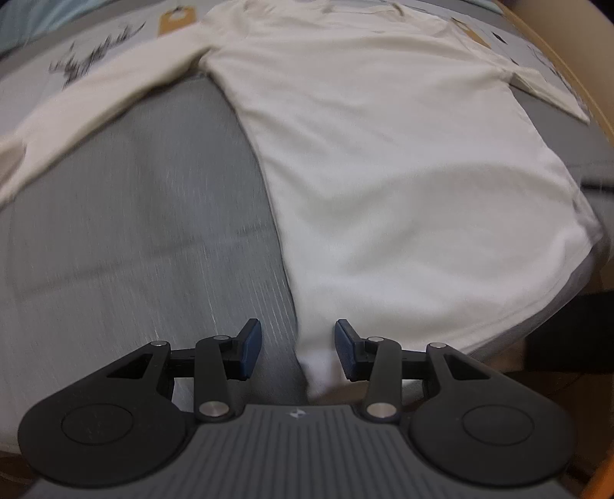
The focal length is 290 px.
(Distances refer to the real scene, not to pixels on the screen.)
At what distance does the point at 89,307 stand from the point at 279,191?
0.173m

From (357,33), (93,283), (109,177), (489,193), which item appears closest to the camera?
(93,283)

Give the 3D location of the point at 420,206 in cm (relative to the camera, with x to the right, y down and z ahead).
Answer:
(10.0, -4.3, 22.1)

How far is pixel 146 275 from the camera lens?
0.184 meters

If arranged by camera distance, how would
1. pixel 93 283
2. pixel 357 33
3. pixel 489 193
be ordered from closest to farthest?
pixel 93 283 → pixel 489 193 → pixel 357 33

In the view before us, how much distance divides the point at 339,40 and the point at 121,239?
35.8 centimetres

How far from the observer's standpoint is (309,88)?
25.7cm

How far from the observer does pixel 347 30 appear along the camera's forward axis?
317mm

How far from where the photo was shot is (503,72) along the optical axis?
34.1cm

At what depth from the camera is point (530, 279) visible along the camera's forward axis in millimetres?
209

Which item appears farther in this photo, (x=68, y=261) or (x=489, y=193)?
(x=489, y=193)

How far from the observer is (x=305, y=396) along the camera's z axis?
170mm

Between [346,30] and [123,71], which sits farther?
[346,30]

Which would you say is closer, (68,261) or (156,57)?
(68,261)

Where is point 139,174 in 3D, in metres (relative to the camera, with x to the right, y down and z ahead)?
(-0.137, -0.071, 0.210)

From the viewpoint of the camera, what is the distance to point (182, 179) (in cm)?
21.2

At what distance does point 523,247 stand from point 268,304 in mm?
250

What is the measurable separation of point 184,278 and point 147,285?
2.9cm

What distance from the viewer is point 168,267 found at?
18.8cm

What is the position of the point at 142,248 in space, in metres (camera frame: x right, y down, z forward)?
(-0.117, -0.006, 0.190)

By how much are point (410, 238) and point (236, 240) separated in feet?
0.425

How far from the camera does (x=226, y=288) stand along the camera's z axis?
187 millimetres

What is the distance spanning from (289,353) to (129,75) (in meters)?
0.359
